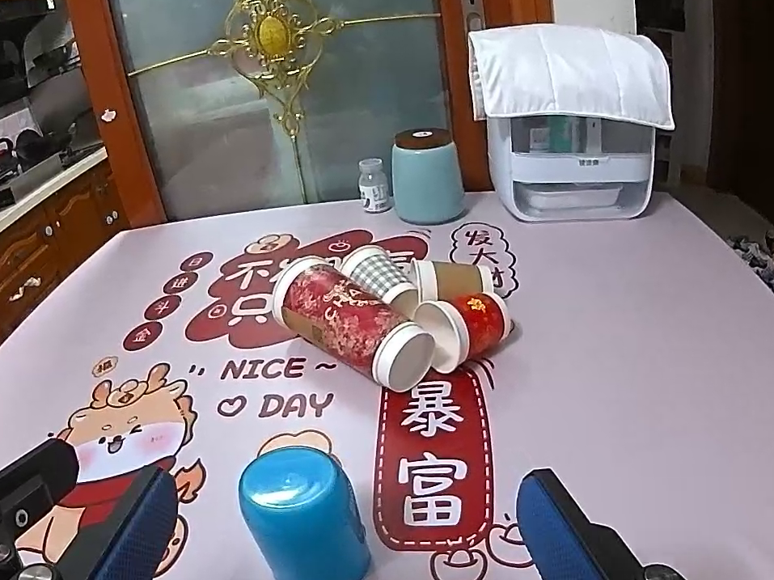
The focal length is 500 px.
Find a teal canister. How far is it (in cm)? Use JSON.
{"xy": [426, 162], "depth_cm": 70.3}
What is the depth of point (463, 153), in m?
0.843
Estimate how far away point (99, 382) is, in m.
0.560
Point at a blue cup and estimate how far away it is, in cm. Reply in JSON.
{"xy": [300, 513], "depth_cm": 26.6}
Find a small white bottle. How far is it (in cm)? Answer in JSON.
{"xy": [376, 199], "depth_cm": 82.1}
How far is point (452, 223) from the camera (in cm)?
75.9
